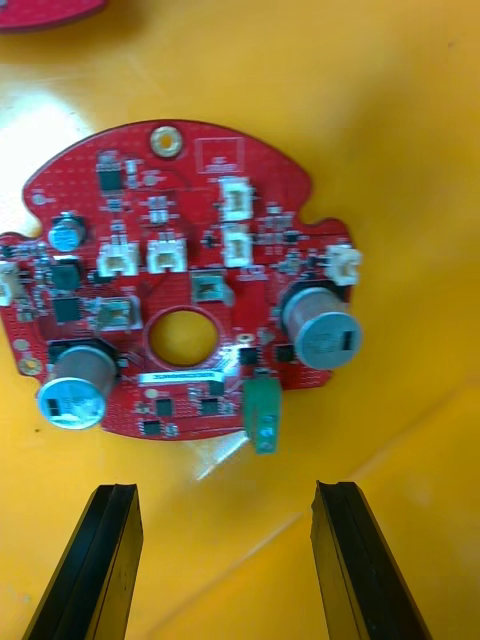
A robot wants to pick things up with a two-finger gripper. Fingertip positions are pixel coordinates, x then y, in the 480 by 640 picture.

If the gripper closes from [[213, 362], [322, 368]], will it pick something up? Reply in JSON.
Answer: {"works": false, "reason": "slips"}

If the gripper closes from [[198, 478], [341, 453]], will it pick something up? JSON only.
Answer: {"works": false, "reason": "misses"}

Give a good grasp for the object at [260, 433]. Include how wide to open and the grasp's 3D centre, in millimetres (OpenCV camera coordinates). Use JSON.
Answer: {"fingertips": [[206, 402], [308, 409]], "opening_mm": 31, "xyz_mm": [8, 28, 115]}

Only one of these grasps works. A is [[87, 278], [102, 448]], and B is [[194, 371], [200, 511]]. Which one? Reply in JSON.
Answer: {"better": "A", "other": "misses"}

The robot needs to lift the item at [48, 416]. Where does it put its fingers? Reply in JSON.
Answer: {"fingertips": [[6, 348], [153, 394]]}

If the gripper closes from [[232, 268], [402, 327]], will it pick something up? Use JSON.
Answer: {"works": true}

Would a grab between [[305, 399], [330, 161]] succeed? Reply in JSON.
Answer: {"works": true}

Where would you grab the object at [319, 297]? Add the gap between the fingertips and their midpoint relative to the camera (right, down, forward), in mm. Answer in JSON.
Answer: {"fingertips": [[241, 297], [386, 297]], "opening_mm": 38, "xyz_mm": [22, -3, 99]}

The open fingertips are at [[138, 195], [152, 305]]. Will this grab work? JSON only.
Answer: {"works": true}

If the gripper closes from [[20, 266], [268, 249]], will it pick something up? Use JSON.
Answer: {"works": false, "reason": "blocked"}

